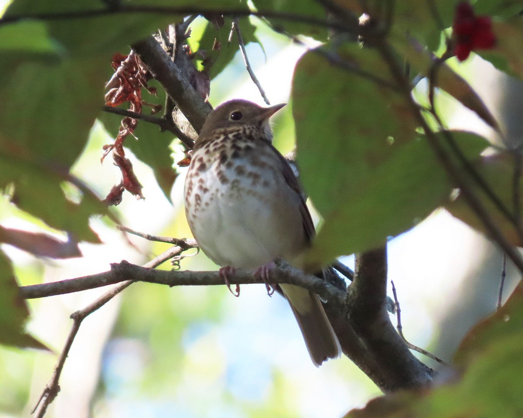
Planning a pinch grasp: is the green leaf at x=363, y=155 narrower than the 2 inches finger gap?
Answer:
no
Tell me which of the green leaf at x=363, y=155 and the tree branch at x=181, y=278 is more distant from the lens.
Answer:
the tree branch
